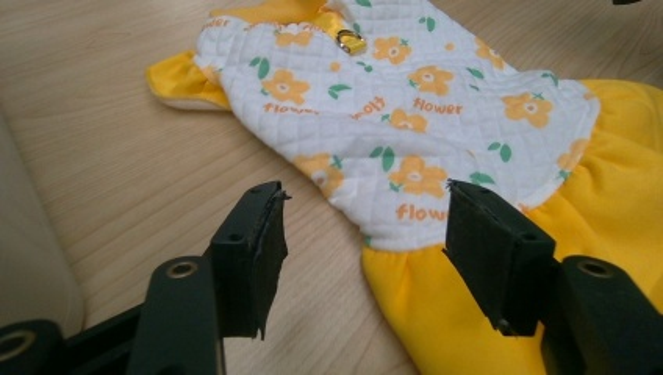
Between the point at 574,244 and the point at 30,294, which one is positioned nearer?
the point at 30,294

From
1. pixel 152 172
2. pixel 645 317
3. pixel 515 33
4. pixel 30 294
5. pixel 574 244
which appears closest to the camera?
pixel 645 317

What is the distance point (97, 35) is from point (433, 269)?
291 millimetres

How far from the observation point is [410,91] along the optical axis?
8.43 inches

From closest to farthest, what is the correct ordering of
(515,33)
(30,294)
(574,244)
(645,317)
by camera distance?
(645,317)
(30,294)
(574,244)
(515,33)

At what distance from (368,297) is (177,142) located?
0.139 meters

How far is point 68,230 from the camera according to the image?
6.43 inches

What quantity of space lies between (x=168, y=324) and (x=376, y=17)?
258 mm

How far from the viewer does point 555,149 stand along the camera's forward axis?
188mm

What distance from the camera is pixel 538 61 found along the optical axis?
0.264 metres

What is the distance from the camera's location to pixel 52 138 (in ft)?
0.644

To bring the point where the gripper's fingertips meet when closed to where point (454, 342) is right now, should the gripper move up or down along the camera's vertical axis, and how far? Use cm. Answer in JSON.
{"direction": "down", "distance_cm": 5.2}

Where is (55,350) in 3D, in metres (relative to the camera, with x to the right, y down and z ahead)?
(-0.044, 0.026, 0.053)

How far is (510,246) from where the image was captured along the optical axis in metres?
0.071

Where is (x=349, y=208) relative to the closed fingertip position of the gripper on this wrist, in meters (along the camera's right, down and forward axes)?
(-0.001, 0.003, 0.058)

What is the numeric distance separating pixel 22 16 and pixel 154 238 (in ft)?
0.804

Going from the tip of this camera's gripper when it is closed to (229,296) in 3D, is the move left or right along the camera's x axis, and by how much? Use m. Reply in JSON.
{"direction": "left", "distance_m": 0.031}

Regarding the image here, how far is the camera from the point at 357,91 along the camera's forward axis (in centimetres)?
20.9

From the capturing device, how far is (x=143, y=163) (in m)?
0.189

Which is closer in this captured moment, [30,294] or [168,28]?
[30,294]

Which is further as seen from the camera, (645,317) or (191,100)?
(191,100)

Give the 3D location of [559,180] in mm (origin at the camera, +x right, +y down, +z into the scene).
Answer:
(120, -4, 179)

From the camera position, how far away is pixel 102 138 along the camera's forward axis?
0.198 m

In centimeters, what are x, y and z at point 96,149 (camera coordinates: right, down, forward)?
(-13.5, -2.2, 19.3)

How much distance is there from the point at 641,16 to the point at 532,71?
0.603ft

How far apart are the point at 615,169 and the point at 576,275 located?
15.4 cm

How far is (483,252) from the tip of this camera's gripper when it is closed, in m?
0.043
